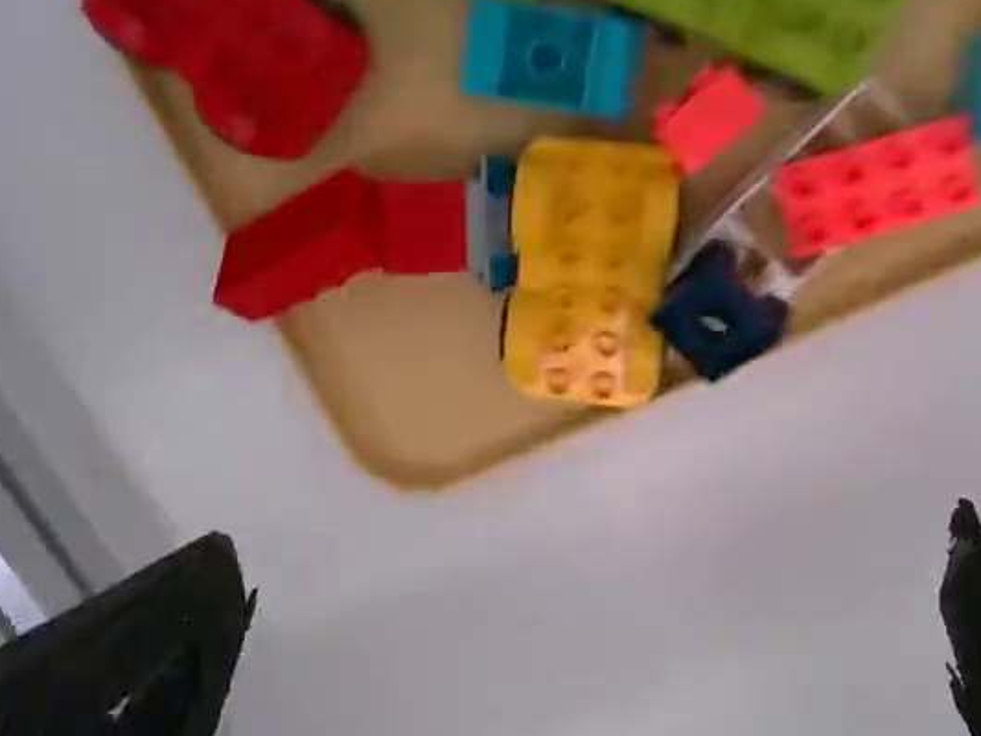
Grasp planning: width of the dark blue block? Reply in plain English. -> Width-wise, the dark blue block comes in at 1.4 inches.
